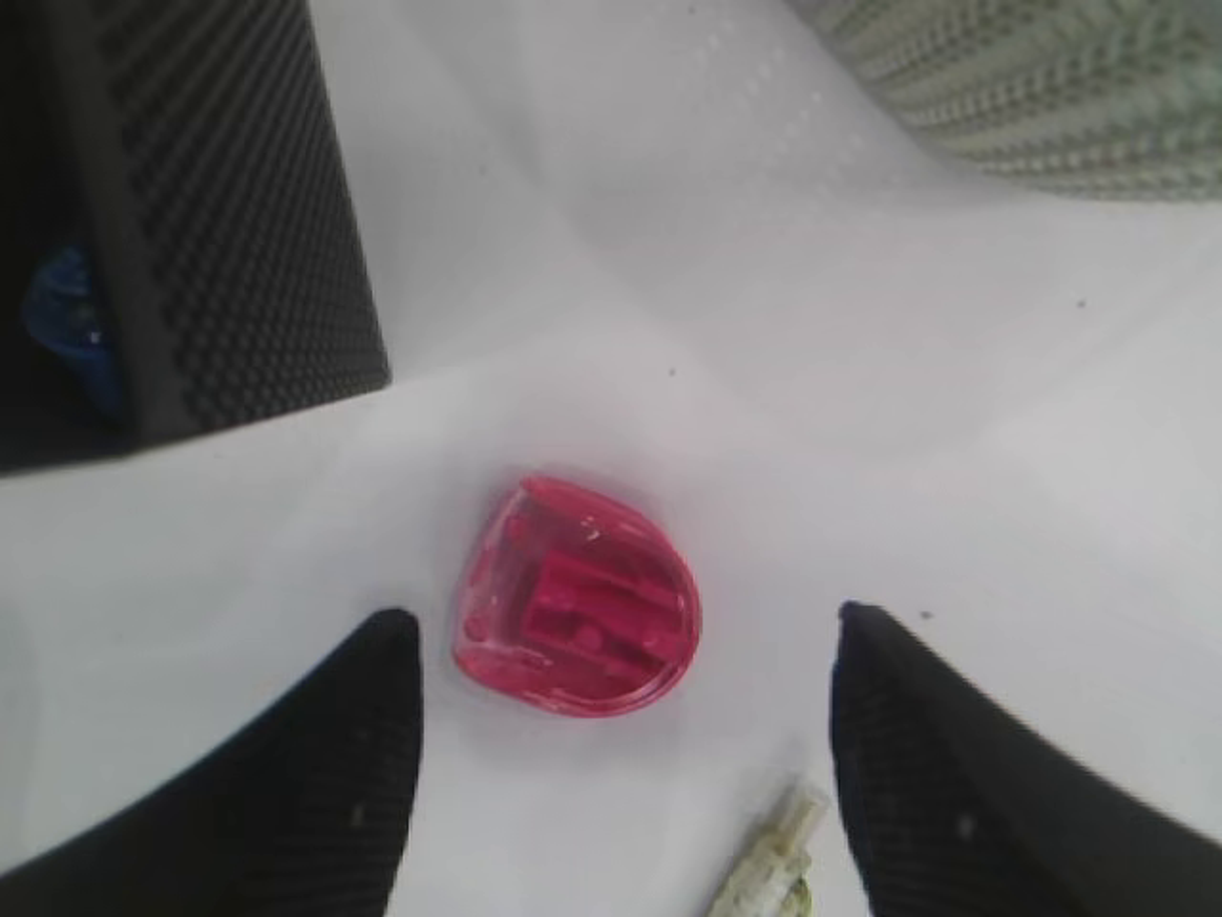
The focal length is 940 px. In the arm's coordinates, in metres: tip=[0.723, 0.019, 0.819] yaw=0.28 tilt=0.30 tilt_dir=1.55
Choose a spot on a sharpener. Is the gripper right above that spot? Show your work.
Sharpener: at (575, 623)
Going straight down, the gripper lands at: (605, 599)
Offset right in the picture ≈ -0.005 m
Offset up in the picture ≈ -0.004 m
Picture right, in the arm's axes = (cos(yaw), sin(yaw)) = (cos(0.28), sin(0.28)) = (0.961, 0.276)
Picture up, in the arm's axes = (-sin(yaw), cos(yaw)) = (-0.276, 0.961)
Move = offset right × picture right + offset up × picture up = -0.005 × (0.961, 0.276) + (-0.004) × (-0.276, 0.961) = (-0.004, -0.005) m
Target = tip + move = (0.723, 0.019) + (-0.004, -0.005) = (0.719, 0.014) m
Distance to move = √((-0.004)² + (-0.005)²) = 0.006 m
Lined up (within 0.02 m)? 0.006 < 0.02, so yes
